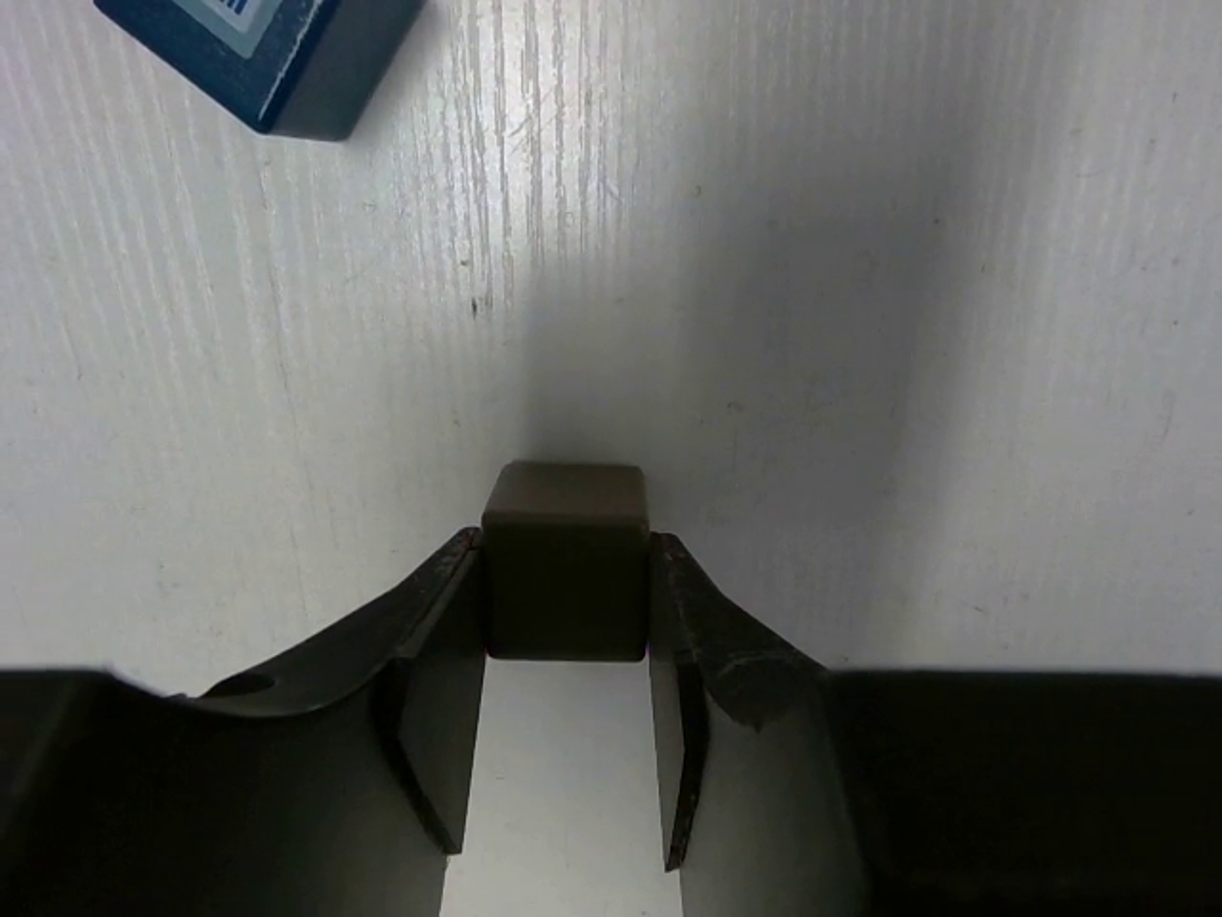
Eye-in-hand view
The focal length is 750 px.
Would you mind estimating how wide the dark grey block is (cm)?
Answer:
2.9
